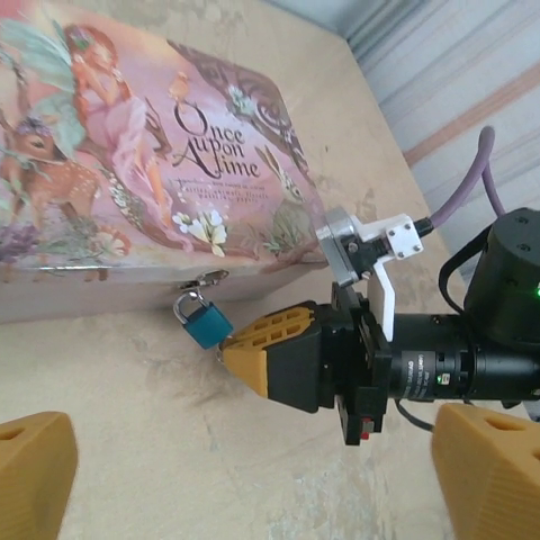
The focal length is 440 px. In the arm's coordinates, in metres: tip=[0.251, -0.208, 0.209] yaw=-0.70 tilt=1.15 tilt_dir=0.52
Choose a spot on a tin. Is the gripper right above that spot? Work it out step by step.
Tin: at (116, 146)
Spot straight below the gripper: (17, 494)
Offset right in the picture ≈ -0.016 m, ignoring height (the point only appears right of the landing spot because of the viewpoint)
Offset up in the picture ≈ 0.168 m
Picture right, in the arm's axes = (cos(yaw), sin(yaw)) = (cos(-0.70), sin(-0.70)) = (0.765, -0.644)
Picture up, in the arm's axes = (-sin(yaw), cos(yaw)) = (0.644, 0.765)
Move = offset right · picture right + offset up · picture up = -0.016 · (0.765, -0.644) + 0.168 · (0.644, 0.765) = (0.096, 0.139) m
Goal = tip + move = (0.251, -0.208) + (0.096, 0.139) = (0.347, -0.069) m
Length of the move = √(0.096² + 0.139²) = 0.169 m
Lined up (within 0.02 m)? 0.169 ≥ 0.02, so no
